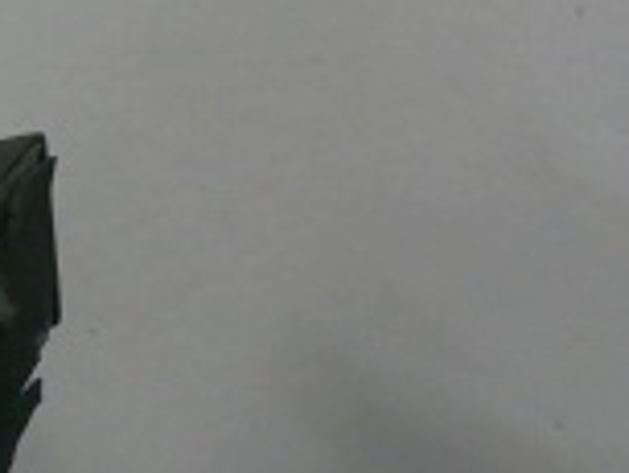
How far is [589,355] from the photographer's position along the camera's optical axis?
0.155m

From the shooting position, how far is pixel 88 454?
0.462 feet

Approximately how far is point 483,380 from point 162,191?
0.064m

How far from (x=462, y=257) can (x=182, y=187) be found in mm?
51

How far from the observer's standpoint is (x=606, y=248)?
16.3 centimetres

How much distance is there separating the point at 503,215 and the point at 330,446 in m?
0.052

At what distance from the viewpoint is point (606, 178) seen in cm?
16.9

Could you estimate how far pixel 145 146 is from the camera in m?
0.162

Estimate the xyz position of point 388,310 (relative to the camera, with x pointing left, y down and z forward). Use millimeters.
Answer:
(-12, 12, 155)

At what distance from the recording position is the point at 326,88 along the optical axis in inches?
6.72

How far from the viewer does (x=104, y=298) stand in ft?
0.494

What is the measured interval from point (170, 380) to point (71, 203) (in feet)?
0.119

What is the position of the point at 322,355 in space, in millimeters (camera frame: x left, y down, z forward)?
(-1, 19, 151)

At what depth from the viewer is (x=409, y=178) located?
0.542 ft

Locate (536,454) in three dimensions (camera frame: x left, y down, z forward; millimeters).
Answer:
(-35, 34, 148)

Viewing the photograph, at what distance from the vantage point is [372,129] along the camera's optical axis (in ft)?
0.551

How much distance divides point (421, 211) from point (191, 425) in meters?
0.055

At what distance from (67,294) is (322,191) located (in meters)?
0.048
